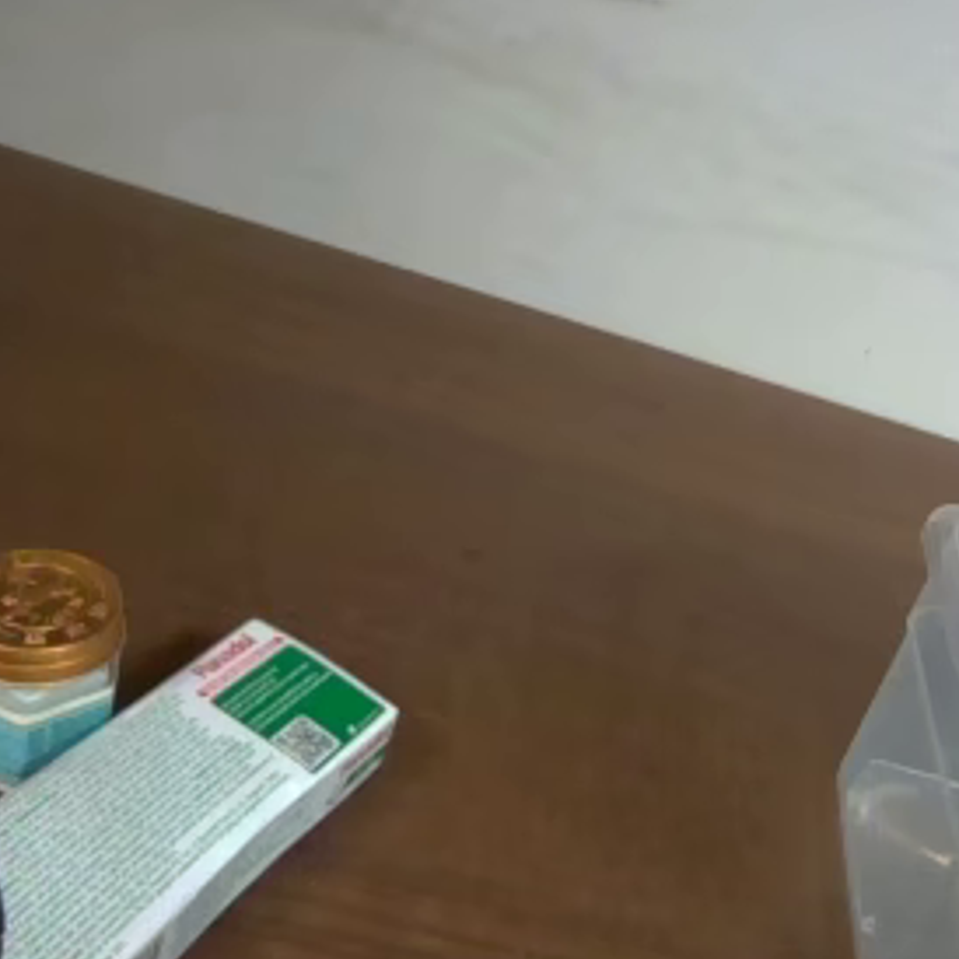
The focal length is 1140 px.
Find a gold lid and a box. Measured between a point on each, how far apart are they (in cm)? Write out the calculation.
Gold lid: pixel (36, 610), depth ≈ 26.6 cm
Box: pixel (138, 834), depth ≈ 24.8 cm
Offset in the image plane ≈ 5.6 cm
Depth offset = 26.6 - 24.8 = 1.8 cm
Straight-line distance = √(offset in the image plane² + depth offset²) = √(5.6² + 1.8²) = 5.9 cm
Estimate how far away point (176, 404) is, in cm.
45.3
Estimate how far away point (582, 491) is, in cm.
48.6
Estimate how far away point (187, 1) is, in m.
0.585
